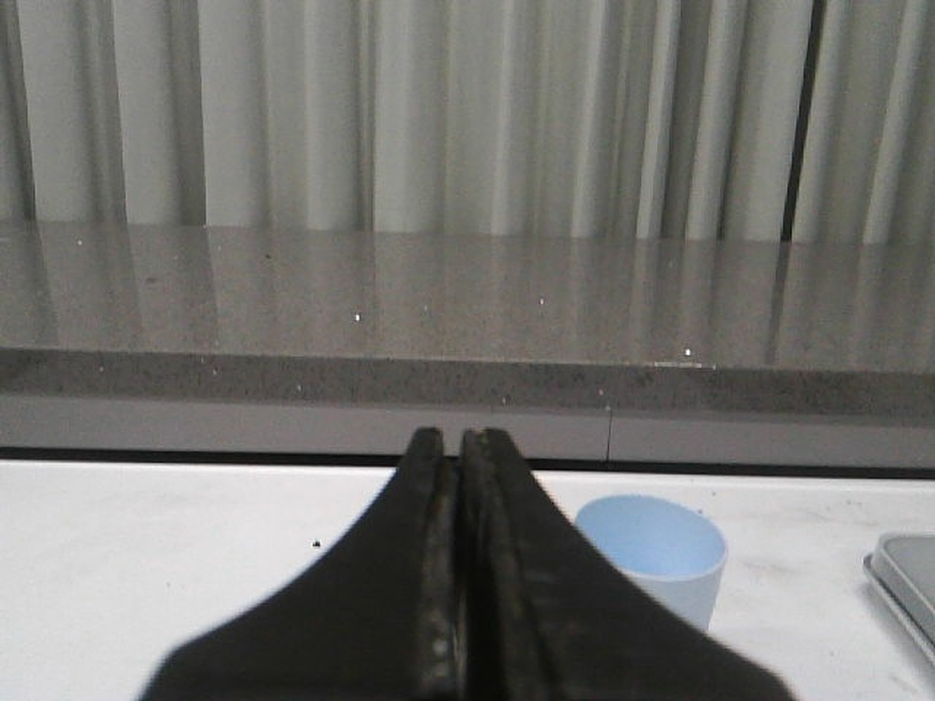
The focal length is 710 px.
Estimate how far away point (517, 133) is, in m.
1.13
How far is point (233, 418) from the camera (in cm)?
59.6
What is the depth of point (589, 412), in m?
0.59
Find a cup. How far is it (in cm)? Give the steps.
Pixel: (669, 551)
Edge pixels: (597, 501), (718, 584)
Span in pixels = √((718 − 597)² + (584 − 501)²) = 147 px
Physical span ≈ 7.6 cm
Distance from the camera = focal length × physical span ÷ span in pixels = 710 × 7.6 ÷ 147 = 36.7 cm
